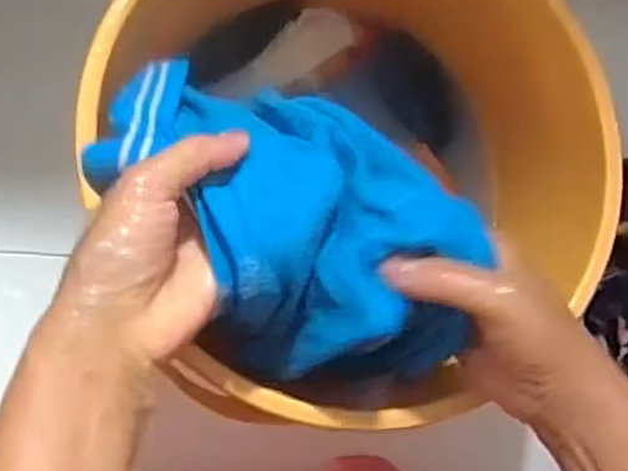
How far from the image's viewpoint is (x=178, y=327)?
1.082 ft

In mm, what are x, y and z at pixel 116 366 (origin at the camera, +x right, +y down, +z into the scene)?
(-79, 52, 311)

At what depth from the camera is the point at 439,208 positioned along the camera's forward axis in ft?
1.187

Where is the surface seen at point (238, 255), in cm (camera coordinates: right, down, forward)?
(-3.4, 0.9, 34.8)

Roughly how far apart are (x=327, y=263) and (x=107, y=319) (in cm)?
10.9

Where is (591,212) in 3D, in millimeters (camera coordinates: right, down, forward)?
(172, -15, 489)

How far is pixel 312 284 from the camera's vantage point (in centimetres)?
38.1

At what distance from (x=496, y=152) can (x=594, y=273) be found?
153 mm

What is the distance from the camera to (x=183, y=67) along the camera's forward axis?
1.325 feet

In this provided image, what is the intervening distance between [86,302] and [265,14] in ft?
1.050

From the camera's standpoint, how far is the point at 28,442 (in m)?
0.295

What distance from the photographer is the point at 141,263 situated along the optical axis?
318 millimetres

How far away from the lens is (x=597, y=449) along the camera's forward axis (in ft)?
1.174

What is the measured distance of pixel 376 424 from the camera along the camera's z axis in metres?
0.428

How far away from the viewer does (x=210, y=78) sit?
569mm
